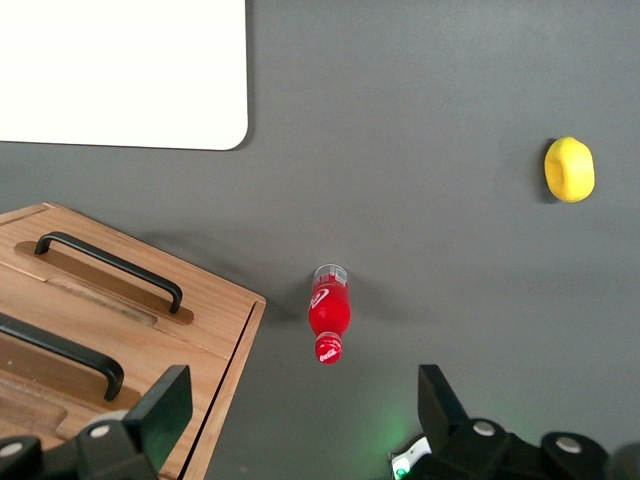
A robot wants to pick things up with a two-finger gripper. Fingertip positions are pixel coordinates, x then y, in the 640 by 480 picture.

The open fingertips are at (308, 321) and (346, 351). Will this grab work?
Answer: Yes

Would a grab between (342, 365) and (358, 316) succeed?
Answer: No

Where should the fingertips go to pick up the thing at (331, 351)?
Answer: [[306, 337], [350, 337]]

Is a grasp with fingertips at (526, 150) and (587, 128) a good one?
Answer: No

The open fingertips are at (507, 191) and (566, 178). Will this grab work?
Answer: No

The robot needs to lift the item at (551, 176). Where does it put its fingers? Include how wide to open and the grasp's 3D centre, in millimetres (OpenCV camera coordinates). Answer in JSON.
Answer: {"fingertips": [[535, 177], [595, 161]], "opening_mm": 77, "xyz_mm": [313, -92, 497]}

